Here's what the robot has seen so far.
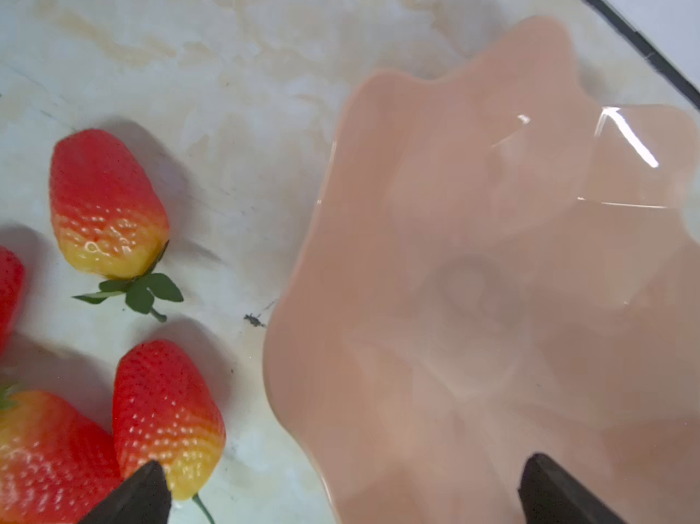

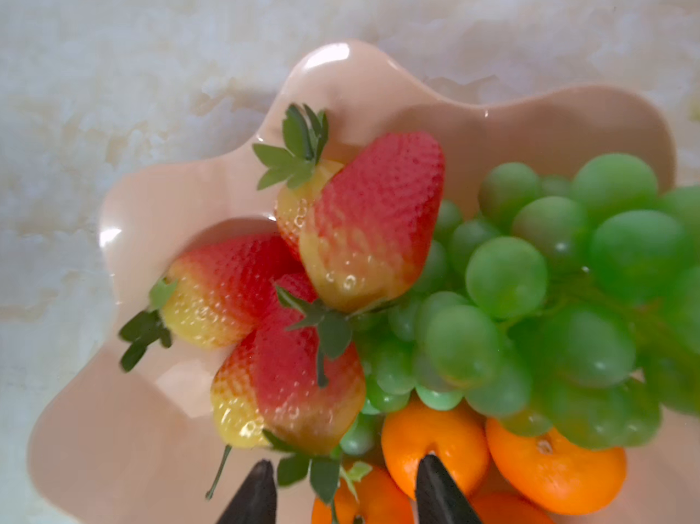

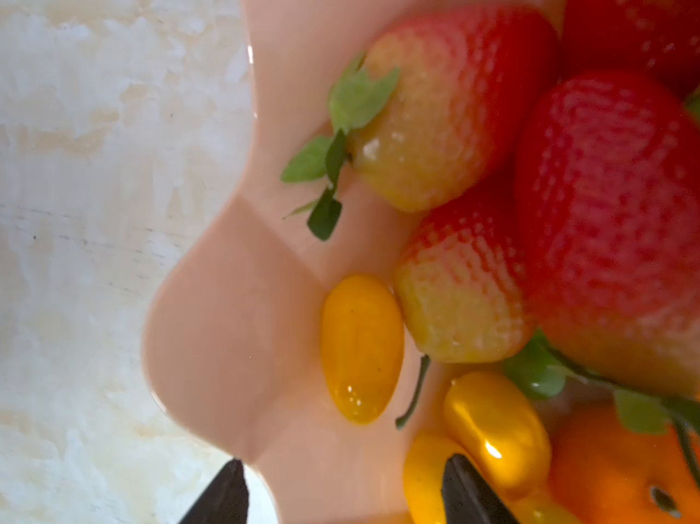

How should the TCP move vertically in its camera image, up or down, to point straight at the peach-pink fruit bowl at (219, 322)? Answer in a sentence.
Go up.

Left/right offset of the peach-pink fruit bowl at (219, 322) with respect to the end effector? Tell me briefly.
About 3.4cm left.

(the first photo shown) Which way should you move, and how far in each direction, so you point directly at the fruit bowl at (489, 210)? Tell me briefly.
8.3cm right and 2.0cm up, roughly.

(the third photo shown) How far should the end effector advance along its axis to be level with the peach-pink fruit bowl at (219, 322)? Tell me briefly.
1.8cm.

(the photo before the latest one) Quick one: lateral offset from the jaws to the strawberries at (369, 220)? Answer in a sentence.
That's 0.5cm right.

